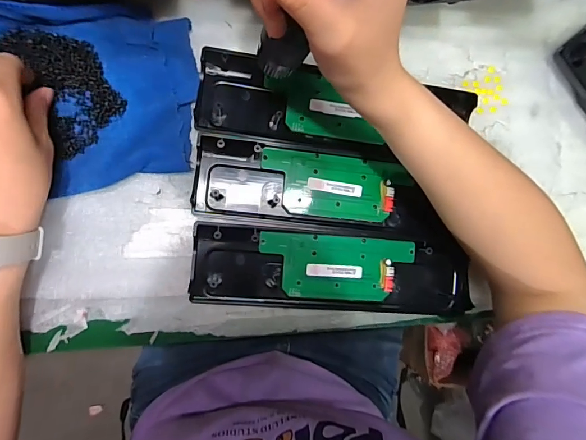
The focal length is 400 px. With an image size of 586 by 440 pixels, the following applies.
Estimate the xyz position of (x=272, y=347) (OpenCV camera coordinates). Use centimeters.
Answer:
(-2.6, 16.3, 51.8)

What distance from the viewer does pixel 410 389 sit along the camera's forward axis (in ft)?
3.713

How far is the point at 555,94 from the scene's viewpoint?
0.397 metres

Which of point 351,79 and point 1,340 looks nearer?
point 351,79

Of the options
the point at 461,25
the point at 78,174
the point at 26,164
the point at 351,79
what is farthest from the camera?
the point at 461,25

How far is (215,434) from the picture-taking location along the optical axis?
0.319m

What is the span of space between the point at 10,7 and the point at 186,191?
0.628 ft

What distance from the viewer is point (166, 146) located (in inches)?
13.27

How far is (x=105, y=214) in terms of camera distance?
1.094 feet

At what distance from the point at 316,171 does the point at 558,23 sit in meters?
0.295

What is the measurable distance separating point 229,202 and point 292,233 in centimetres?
6.0

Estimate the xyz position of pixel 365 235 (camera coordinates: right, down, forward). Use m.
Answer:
(0.064, 0.014, 0.356)

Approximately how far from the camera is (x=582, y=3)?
0.408 m

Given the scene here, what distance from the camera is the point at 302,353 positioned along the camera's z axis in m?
0.523

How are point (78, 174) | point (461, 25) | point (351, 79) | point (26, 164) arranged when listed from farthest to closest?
point (461, 25)
point (78, 174)
point (26, 164)
point (351, 79)

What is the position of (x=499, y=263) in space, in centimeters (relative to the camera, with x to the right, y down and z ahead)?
(15.0, 3.2, 29.3)

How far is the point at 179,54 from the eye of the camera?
1.127 feet

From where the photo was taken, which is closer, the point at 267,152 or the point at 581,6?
the point at 267,152

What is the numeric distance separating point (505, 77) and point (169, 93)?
315mm

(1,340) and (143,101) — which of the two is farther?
(143,101)

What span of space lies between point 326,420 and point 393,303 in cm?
11.5

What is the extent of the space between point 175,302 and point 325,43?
24.4 centimetres

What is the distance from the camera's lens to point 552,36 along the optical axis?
1.320 feet
